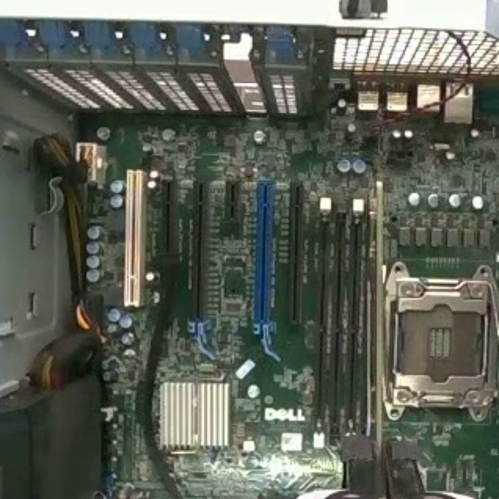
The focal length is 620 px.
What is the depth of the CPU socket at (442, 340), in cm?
40.5
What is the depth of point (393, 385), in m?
0.402
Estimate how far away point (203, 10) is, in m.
0.247
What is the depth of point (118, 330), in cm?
39.7
